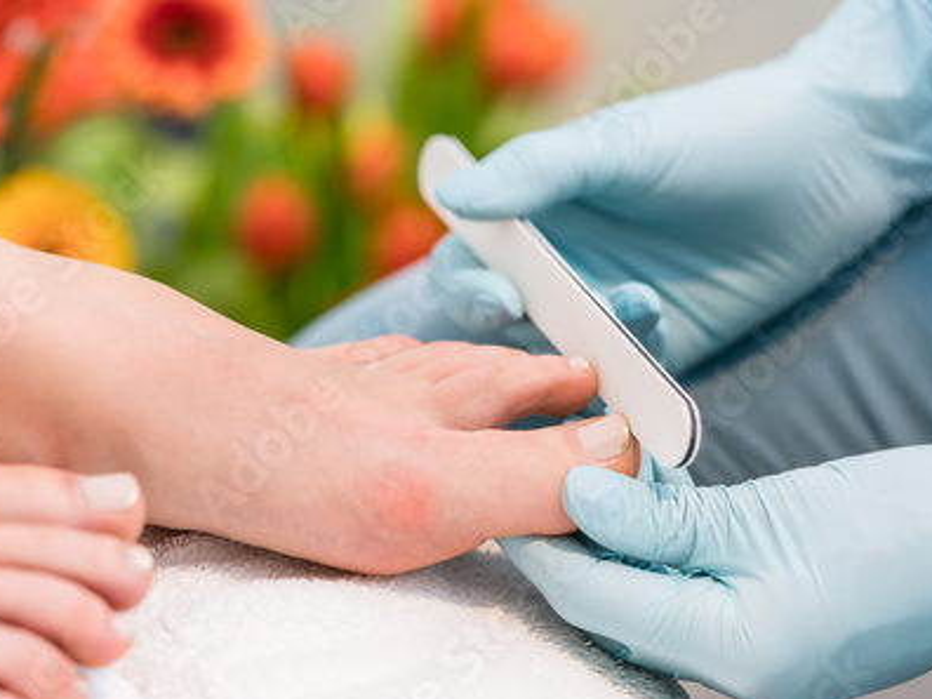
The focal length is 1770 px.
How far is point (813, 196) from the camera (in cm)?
55.8
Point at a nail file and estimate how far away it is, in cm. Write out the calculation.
Location: (573, 316)
Edges: (422, 149), (695, 455)
Size in the image = √((695 - 422)² + (455 - 149)²) = 410 px
Real size ≈ 11.0 cm
Distance from the camera = focal length × real size / size in the image = 1770 × 11.0 / 410 = 47.5 cm
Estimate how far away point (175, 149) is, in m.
0.667
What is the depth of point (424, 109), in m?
0.699
